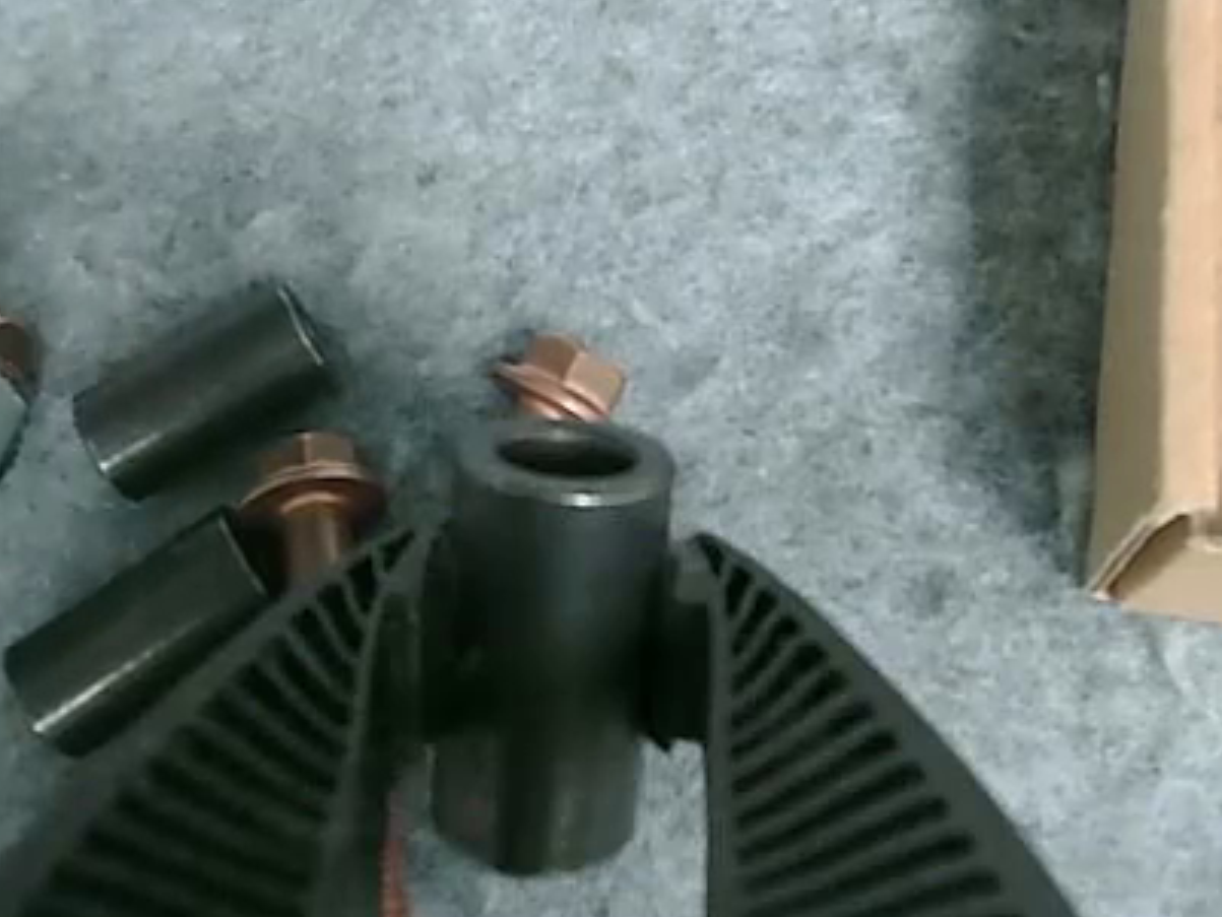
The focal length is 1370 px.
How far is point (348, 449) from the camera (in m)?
0.190
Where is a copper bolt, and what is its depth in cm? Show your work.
Location: (562, 382)
Opposite edges: (495, 376), (623, 376)
Apparent size = 623 − 495 = 128 px
True size ≈ 1.8 cm
Distance from the camera = focal length × true size / apparent size = 1370 × 1.8 / 128 = 19.3 cm
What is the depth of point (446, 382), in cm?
20.3
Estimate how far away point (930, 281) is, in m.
0.200
